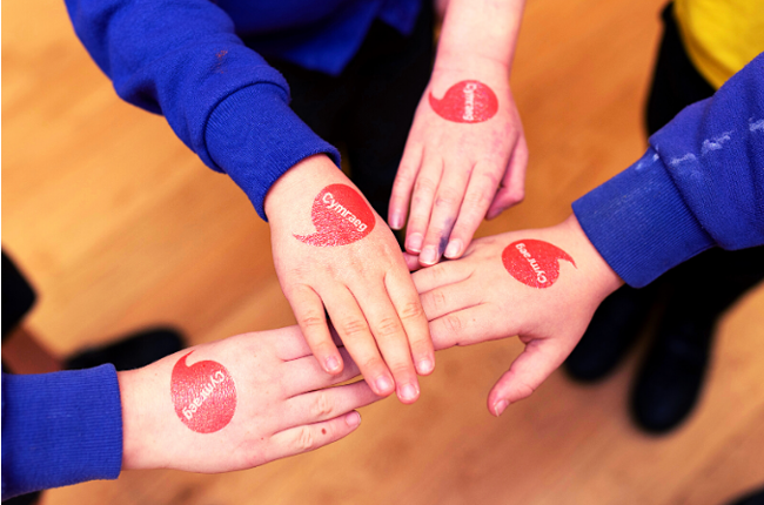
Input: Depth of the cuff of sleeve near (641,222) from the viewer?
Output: 44.9cm
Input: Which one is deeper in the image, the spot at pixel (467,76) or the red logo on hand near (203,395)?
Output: the spot at pixel (467,76)
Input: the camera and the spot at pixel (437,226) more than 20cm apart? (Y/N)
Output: Y
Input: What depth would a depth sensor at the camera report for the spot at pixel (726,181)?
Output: 41.1cm
